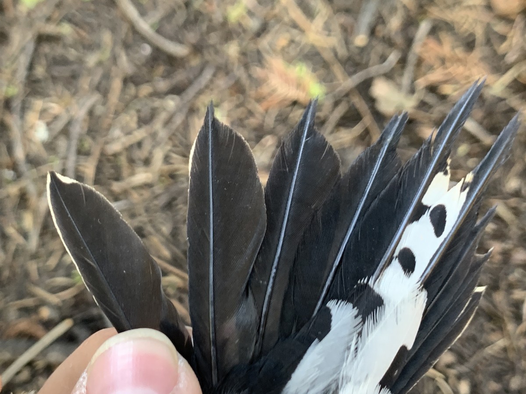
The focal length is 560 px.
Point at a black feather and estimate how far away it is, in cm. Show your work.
Position in the image: (223, 248)
Edges: (210, 105), (216, 383)
Span in the image = sqrt((216 - 210)^2 + (383 - 105)^2) = 278 px
Real span: about 4.7 cm
Depth = focal length * real span / span in the image = 560 * 4.7 / 278 = 9.5 cm
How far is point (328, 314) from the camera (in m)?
0.097
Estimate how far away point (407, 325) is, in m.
0.091
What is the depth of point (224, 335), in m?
0.098
